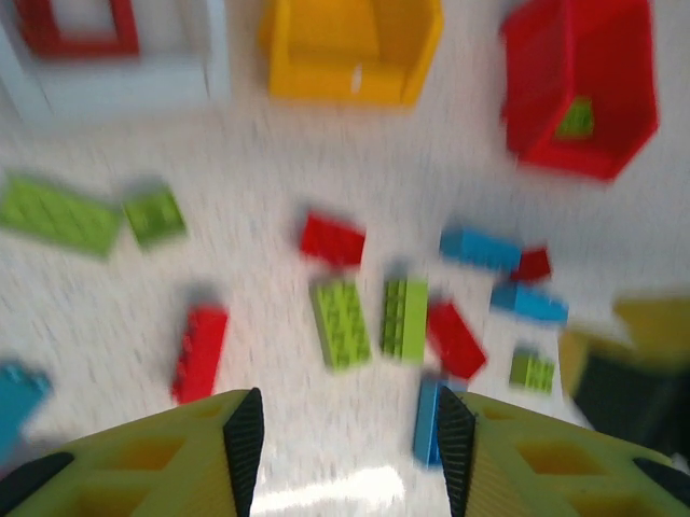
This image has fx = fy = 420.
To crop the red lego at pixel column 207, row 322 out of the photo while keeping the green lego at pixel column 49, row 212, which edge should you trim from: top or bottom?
Bottom
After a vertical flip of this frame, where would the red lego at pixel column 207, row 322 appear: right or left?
Left
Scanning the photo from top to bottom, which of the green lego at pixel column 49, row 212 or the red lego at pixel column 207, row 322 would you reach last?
The red lego
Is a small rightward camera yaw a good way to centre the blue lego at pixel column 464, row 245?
Yes
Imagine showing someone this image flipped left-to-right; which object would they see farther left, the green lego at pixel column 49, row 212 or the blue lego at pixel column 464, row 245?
The blue lego
